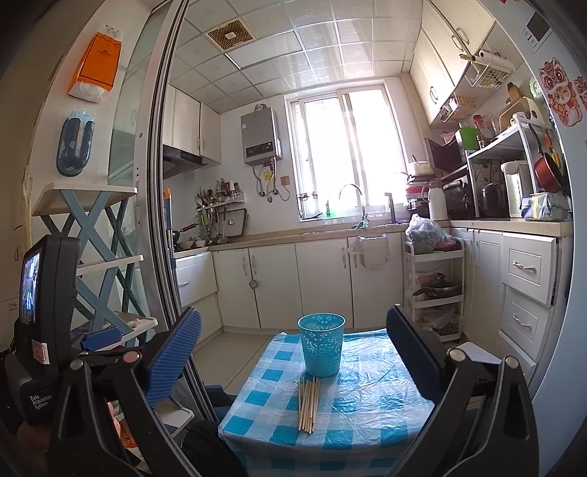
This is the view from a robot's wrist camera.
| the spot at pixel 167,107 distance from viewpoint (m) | 1.42 |
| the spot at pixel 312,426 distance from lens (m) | 0.37 |
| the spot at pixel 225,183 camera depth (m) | 2.19 |
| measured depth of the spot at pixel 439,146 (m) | 1.41 |
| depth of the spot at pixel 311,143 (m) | 2.07 |
